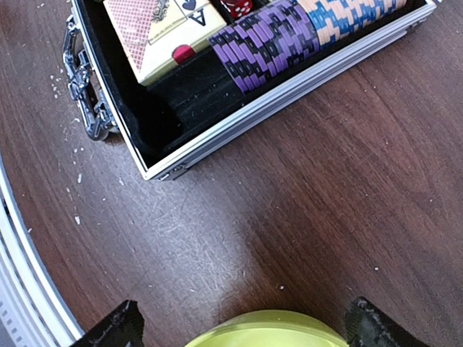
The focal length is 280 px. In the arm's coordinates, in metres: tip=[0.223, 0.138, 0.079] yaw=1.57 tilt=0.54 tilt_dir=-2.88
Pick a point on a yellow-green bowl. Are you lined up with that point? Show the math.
Yellow-green bowl: at (260, 338)
Spot straight below the gripper: (262, 269)
Error right in the picture ~ -0.001 m
Error up in the picture ~ -0.048 m
Picture right, in the arm's axes = (cos(yaw), sin(yaw)) = (cos(1.57), sin(1.57)) = (0.001, 1.000)
Picture up, in the arm's axes = (-sin(yaw), cos(yaw)) = (-1.000, 0.001)
Move = error right * picture right + error up * picture up = -0.001 * (0.001, 1.000) + (-0.048) * (-1.000, 0.001) = (0.048, -0.001) m
New position = tip + move = (0.223, 0.138) + (0.048, -0.001) = (0.271, 0.137) m
Length of the move = sqrt(0.048**2 + (-0.001)**2) = 0.048 m
Lined up (within 0.02 m)? 0.048 >= 0.02, so no
